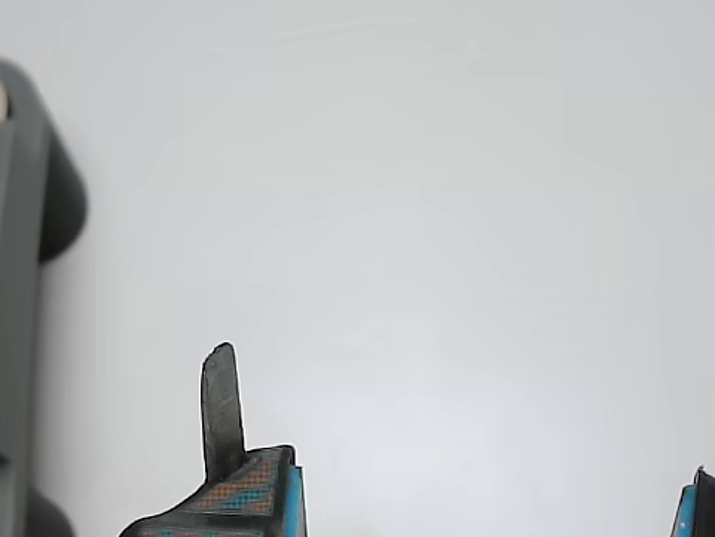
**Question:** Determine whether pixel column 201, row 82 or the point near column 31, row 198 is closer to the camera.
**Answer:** point near column 31, row 198

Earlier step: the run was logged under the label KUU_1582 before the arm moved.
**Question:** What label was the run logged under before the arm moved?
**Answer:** The run was logged under the label KUU_1582.

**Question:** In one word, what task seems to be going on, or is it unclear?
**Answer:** Unclear

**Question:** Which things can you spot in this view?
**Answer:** Gripper fingers and a rounded gray object

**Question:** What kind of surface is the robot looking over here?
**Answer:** A plain, smooth white surface

